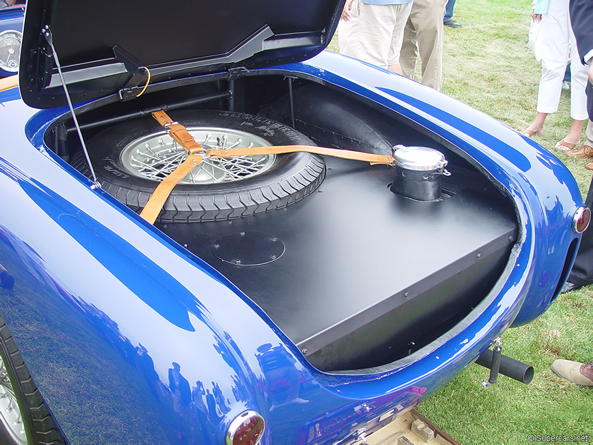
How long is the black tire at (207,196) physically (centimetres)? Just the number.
63

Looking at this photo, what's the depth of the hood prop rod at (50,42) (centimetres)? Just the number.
183

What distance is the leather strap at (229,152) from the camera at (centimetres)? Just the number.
217

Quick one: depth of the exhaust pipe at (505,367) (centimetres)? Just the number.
210

